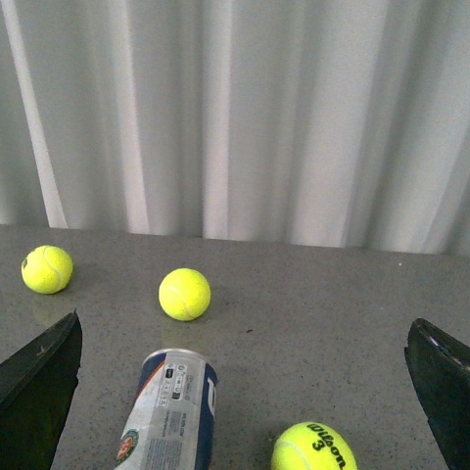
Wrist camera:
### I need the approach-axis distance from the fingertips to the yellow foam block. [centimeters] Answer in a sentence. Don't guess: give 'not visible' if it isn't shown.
not visible

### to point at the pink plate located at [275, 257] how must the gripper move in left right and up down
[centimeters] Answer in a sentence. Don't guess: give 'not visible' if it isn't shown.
not visible

